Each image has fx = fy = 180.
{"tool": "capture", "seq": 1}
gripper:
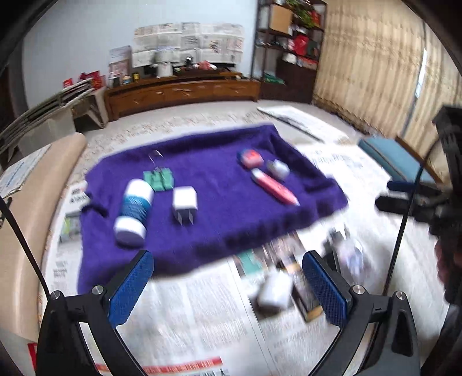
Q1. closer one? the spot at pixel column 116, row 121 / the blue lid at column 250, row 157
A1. blue lid at column 250, row 157

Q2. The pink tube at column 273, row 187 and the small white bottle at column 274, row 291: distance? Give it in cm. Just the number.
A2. 14.7

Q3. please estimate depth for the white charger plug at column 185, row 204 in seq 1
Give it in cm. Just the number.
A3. 19.6

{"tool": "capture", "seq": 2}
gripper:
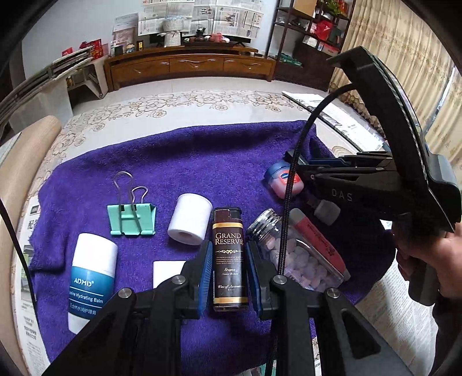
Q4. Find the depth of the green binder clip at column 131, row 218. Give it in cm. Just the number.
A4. 13.1

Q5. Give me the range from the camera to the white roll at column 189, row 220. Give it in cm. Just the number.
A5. 12.3

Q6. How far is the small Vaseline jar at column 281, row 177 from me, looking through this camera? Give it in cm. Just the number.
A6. 17.0

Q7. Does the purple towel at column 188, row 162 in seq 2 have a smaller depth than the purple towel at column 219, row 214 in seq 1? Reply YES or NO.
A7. YES

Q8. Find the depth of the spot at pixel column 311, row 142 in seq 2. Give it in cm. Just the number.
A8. 20.8

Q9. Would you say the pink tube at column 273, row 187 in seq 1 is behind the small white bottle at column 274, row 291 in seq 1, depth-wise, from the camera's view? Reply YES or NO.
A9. YES

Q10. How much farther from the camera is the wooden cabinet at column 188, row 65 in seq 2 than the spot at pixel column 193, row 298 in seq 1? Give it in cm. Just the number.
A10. 121.3

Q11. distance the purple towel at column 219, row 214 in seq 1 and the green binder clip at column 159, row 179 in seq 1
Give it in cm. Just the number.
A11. 10.2

